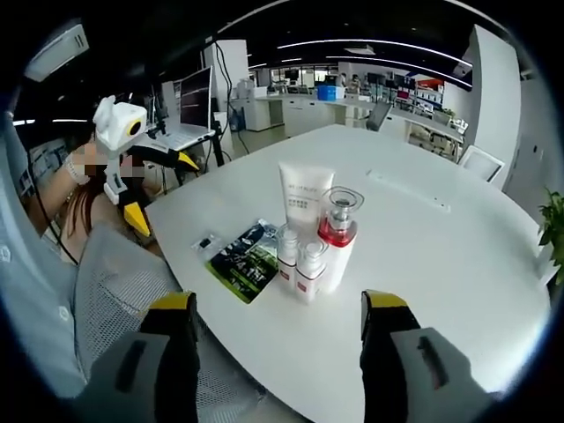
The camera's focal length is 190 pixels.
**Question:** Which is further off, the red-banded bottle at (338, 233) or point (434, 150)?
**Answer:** Point (434, 150).

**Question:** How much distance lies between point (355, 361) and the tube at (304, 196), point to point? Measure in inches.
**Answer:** 8.9 in.

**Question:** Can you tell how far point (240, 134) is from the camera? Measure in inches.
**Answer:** 136.2 in.

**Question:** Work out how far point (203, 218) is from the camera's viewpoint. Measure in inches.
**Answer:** 16.5 in.

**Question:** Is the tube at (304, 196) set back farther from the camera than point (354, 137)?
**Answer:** Nope.

